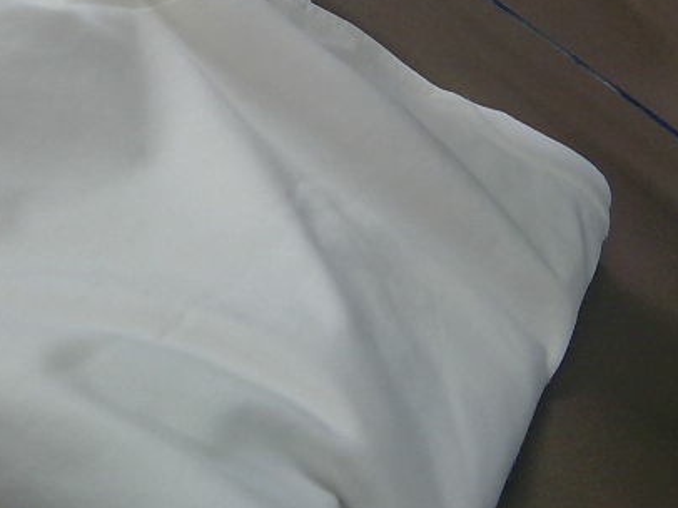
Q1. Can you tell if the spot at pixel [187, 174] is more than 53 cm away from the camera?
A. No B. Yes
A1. A. No

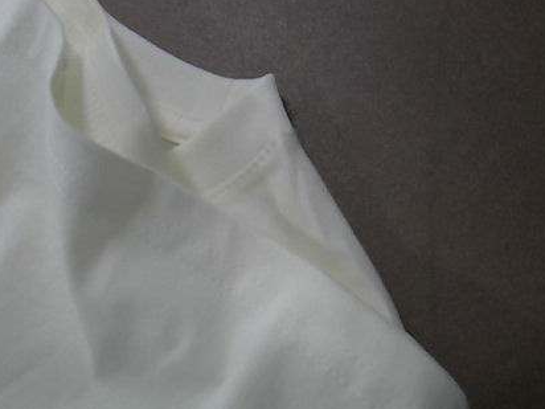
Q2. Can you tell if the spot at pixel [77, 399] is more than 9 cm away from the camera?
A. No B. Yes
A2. B. Yes

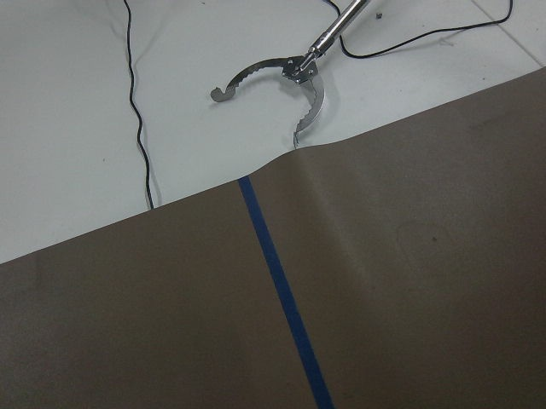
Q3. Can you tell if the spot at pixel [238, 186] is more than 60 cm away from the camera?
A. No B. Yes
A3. A. No

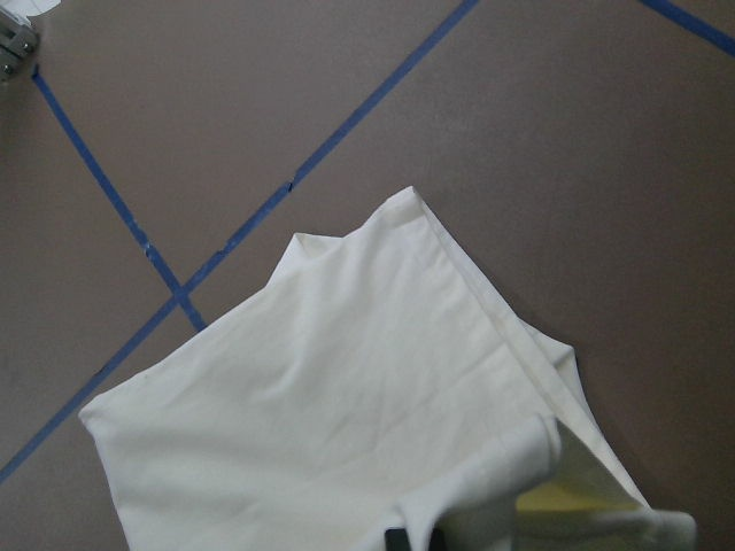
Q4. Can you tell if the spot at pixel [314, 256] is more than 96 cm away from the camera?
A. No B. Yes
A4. A. No

